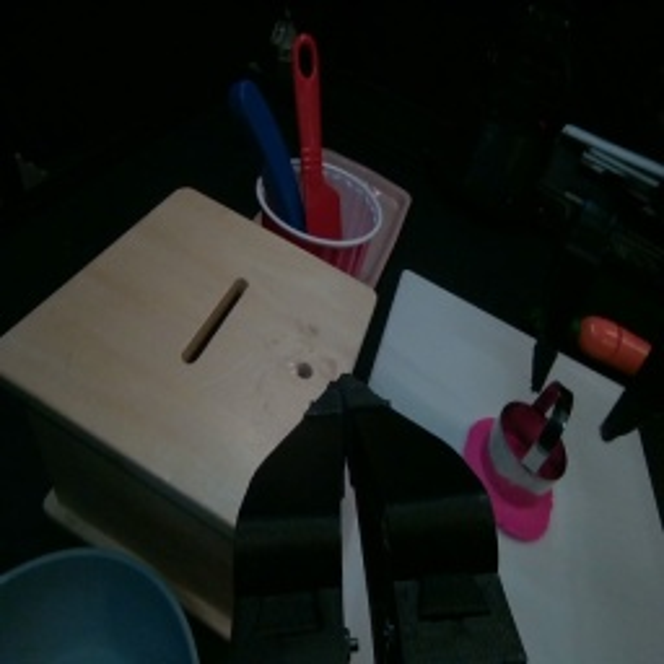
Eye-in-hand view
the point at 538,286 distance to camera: 544 millimetres
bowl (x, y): 79,613
